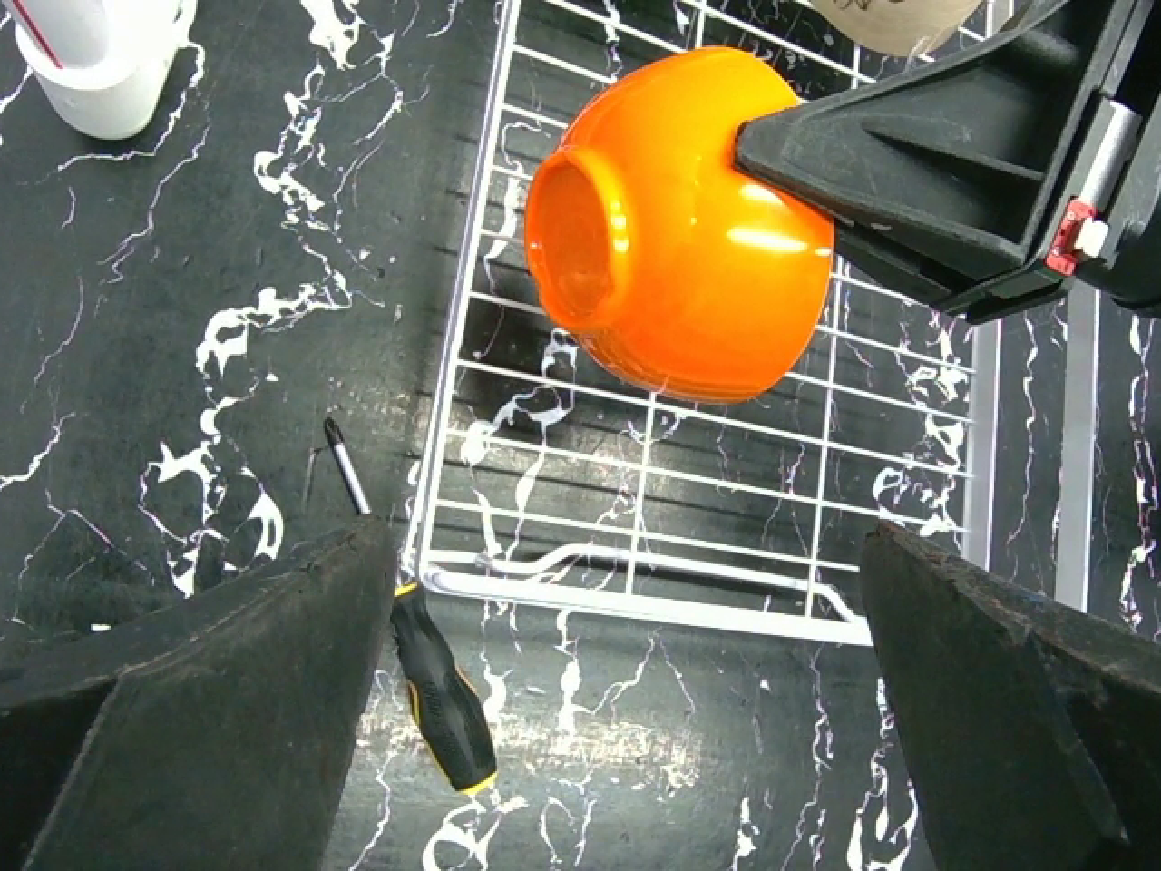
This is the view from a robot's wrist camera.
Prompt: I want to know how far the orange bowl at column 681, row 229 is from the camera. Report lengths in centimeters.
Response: 21.4 centimeters

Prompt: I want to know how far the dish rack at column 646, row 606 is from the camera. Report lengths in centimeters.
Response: 35.1 centimeters

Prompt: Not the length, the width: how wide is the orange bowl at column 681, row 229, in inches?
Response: 3.4 inches

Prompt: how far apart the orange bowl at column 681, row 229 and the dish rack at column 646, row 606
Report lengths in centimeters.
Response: 19.0 centimeters

